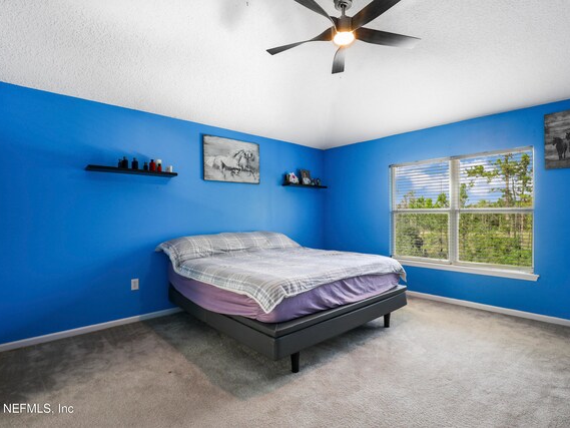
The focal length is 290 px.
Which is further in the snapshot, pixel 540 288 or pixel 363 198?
pixel 363 198

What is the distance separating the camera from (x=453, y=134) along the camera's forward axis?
3927 millimetres

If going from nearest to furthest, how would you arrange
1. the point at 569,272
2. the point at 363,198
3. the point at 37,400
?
the point at 37,400
the point at 569,272
the point at 363,198

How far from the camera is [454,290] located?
386 centimetres

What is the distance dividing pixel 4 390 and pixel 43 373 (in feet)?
0.78

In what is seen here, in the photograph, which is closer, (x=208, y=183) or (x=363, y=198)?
(x=208, y=183)

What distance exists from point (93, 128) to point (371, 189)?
3.84m

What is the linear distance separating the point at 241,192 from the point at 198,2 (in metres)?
2.45

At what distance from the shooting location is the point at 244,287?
219cm

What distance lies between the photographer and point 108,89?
9.74ft

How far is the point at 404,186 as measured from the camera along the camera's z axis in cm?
451

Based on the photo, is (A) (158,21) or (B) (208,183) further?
(B) (208,183)

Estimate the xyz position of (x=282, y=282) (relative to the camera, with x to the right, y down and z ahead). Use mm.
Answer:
(-14, 479, 2072)

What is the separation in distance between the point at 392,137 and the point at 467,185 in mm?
1269

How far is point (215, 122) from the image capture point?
12.8 ft

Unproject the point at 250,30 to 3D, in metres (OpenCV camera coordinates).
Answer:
(-0.29, -1.59, 2.55)

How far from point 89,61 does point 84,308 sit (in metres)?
2.36

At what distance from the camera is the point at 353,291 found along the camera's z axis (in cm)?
259

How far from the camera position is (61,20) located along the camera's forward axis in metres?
2.24

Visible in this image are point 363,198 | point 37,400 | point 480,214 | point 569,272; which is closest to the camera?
point 37,400

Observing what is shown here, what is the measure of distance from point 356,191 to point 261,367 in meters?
3.43

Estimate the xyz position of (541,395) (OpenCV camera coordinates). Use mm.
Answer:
(1626, 1149, 1874)

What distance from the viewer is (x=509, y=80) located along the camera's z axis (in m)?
2.97
